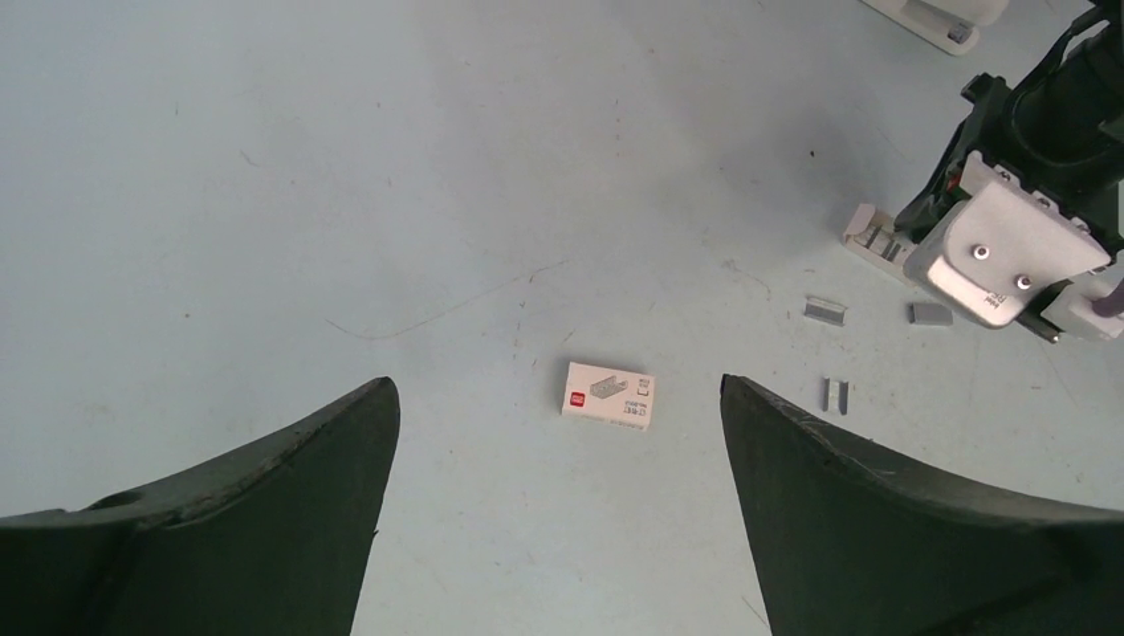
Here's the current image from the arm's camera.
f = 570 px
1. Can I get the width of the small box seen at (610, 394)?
About 1.3 inches
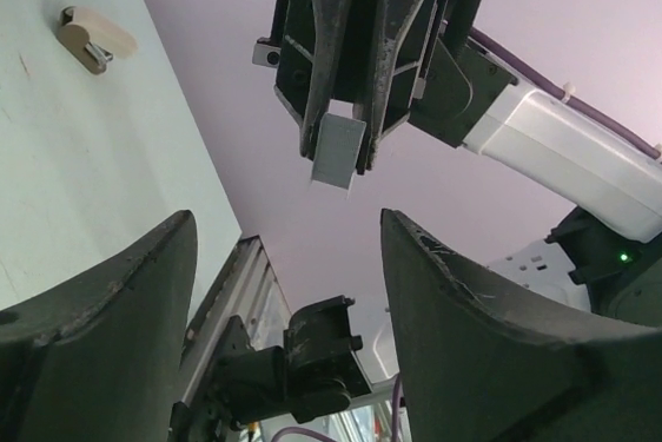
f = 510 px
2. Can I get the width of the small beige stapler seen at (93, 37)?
About 2.3 inches
